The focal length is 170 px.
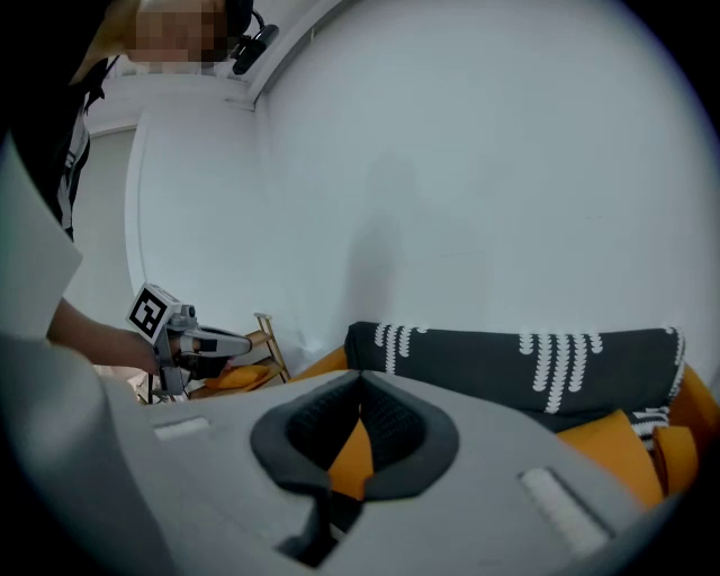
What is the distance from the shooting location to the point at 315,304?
3.797 ft

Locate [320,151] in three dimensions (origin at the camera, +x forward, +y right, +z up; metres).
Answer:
(0.791, -0.228, 0.758)

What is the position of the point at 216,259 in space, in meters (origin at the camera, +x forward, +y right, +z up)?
(0.963, -0.997, 0.191)

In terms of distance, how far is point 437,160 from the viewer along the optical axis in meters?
0.491

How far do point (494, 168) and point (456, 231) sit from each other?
0.811 feet

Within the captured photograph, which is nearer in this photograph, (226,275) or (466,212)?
(466,212)

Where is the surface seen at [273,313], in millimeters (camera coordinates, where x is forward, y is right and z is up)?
(1259, -690, -210)

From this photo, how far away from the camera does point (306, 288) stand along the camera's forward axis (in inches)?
46.36

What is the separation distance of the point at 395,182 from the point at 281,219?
0.925 m

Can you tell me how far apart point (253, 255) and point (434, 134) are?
1.306m

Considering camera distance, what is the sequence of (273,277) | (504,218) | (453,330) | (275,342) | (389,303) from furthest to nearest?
(273,277)
(275,342)
(389,303)
(453,330)
(504,218)

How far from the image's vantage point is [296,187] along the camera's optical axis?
983 mm

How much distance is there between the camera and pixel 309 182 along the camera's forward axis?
901 millimetres

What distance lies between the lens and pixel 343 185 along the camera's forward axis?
76.4 cm

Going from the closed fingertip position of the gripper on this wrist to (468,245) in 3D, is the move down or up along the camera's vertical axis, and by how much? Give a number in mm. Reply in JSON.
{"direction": "up", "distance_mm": 193}

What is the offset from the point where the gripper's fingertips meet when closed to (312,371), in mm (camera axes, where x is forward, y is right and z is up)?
(641, -225, -352)

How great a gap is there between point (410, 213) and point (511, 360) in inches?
25.25

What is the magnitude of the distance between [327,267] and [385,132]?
2.417 feet

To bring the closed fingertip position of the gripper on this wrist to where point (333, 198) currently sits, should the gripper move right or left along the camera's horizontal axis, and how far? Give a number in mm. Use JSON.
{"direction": "left", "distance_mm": 136}

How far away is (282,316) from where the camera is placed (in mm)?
1307

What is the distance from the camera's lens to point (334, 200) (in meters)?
0.823

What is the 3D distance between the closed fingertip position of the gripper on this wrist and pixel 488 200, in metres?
0.621

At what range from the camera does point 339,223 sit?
33.27 inches

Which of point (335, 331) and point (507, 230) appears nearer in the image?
point (507, 230)

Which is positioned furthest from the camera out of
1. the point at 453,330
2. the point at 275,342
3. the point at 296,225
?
the point at 296,225

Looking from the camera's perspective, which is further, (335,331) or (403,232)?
(335,331)

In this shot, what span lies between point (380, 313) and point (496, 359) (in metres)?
0.529
